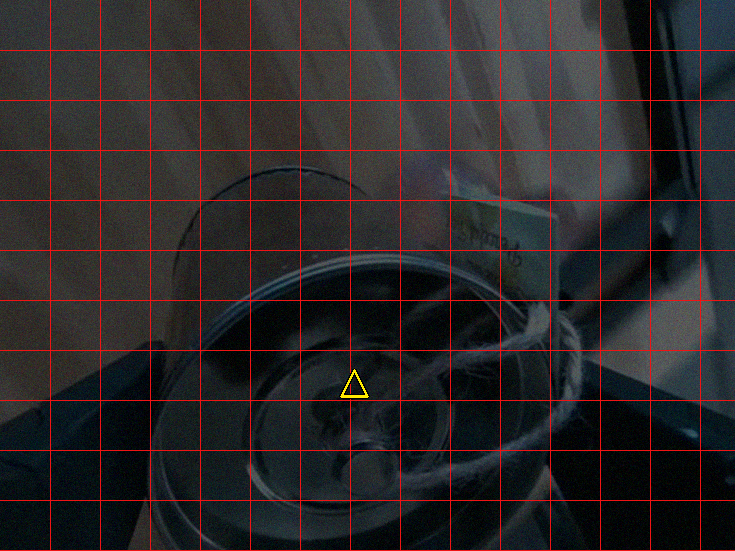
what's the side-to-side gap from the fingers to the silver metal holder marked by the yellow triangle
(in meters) Left: 0.002 meters
